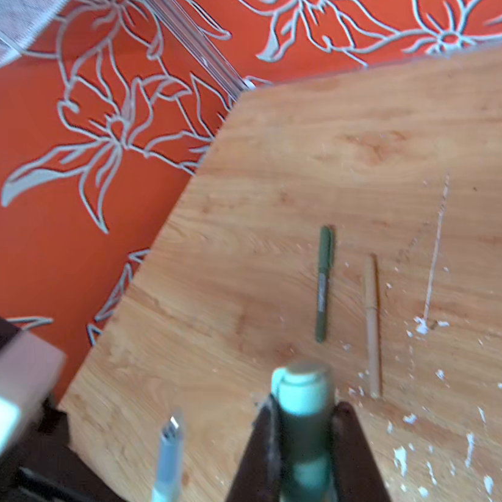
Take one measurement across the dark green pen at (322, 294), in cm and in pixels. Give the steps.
Actual span ≈ 13.5 cm
Edge pixels: (318, 341), (328, 225)
Span in the image = √((328 − 318)² + (341 − 225)²) = 116 px
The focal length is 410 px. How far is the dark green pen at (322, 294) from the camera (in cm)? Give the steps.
Distance = focal length × actual span ÷ span in the image = 410 × 13.5 ÷ 116 = 47.7 cm
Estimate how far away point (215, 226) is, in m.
0.697
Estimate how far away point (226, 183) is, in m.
0.750
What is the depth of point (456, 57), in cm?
57.9
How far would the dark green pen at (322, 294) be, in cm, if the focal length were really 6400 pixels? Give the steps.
Distance = focal length × actual span ÷ span in the image = 6400 × 13.5 ÷ 116 = 744.8 cm
